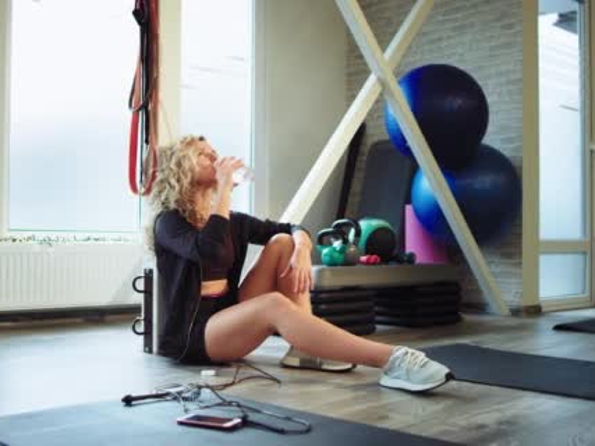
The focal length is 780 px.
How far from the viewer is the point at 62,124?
5316mm

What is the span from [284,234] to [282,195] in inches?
135

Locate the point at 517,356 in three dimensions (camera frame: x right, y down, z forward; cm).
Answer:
(107, 65, 383)

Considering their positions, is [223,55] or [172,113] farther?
[223,55]

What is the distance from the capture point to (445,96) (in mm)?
5487

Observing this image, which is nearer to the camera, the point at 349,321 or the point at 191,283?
the point at 191,283

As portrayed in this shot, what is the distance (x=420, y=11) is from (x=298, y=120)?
1.83 metres

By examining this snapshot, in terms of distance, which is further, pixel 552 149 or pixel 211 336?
pixel 552 149

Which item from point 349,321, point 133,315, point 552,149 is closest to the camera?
point 349,321

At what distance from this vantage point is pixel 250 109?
666 centimetres

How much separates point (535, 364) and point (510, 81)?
3.28 meters

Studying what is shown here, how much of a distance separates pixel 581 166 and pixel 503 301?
5.83ft

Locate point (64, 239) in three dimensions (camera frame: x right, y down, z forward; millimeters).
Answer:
(-1574, 108, 5167)

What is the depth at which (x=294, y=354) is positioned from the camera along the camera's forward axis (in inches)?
132

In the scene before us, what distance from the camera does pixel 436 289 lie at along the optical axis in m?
5.40

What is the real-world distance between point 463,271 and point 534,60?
1780 mm

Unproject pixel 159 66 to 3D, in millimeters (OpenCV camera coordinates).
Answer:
(-677, -770, 3775)

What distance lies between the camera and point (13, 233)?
16.3 ft

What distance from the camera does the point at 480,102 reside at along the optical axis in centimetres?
558

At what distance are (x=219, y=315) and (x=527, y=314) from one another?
12.1ft

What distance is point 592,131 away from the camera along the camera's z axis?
7121 mm

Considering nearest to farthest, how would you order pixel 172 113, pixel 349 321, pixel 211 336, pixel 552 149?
pixel 211 336
pixel 172 113
pixel 349 321
pixel 552 149

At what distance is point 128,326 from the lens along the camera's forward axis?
5.05m
